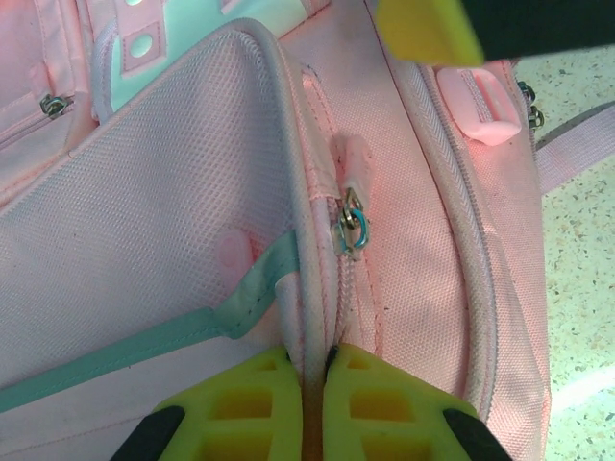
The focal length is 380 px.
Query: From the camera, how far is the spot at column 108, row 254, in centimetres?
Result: 14 cm.
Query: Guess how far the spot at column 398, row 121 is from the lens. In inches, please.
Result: 5 in.
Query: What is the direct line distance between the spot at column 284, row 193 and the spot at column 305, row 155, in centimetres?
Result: 1 cm.
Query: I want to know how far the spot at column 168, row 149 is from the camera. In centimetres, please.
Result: 12 cm.
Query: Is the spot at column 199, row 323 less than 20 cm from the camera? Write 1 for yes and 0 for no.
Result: 1
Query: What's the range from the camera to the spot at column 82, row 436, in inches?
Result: 6 in.
